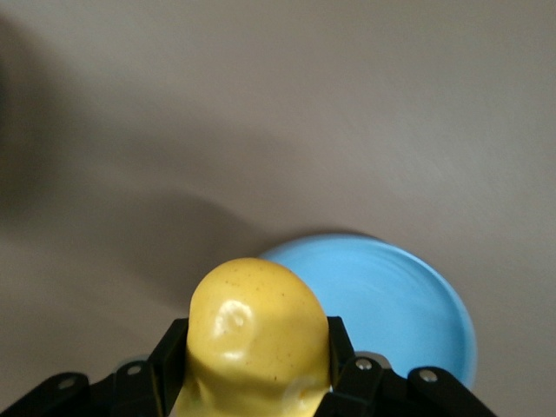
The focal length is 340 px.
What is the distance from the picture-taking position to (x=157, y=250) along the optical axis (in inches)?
10.85

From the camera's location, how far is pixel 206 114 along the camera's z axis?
9.98 inches

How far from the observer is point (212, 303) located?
0.129m

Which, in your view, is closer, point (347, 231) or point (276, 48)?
point (276, 48)

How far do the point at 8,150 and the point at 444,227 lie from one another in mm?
350

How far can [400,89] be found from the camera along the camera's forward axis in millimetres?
244

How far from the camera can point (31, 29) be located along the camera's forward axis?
0.248 meters

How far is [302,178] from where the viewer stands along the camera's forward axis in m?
0.259

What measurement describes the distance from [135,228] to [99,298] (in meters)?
0.072

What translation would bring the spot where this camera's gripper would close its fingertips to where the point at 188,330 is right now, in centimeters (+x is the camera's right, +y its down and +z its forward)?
(-3.0, -0.6, -1.4)

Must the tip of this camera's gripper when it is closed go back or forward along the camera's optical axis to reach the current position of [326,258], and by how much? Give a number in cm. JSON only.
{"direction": "forward", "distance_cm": 9.4}

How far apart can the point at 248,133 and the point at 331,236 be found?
0.102 meters

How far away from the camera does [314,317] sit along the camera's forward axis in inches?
5.28

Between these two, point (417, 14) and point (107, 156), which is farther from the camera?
point (107, 156)

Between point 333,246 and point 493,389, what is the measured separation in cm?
19.3

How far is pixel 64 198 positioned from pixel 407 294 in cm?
28.6

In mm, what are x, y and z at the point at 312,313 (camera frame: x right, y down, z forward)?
(13, 41, 135)

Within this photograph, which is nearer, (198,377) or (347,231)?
(198,377)

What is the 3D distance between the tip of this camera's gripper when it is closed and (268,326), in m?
0.044

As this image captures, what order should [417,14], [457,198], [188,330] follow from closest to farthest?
[188,330] < [417,14] < [457,198]

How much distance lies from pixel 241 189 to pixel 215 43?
0.109 metres

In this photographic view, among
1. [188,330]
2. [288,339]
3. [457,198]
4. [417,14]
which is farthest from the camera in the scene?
[457,198]

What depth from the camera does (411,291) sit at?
0.860 feet

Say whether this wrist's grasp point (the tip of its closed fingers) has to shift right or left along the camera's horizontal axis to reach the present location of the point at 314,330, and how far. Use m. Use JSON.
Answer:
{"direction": "right", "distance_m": 0.024}

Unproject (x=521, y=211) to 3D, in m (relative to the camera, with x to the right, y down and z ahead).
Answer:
(0.185, 0.001, 0.256)

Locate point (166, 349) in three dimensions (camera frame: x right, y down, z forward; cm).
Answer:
(-4.4, 5.4, 12.8)

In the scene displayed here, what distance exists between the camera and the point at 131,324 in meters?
0.290
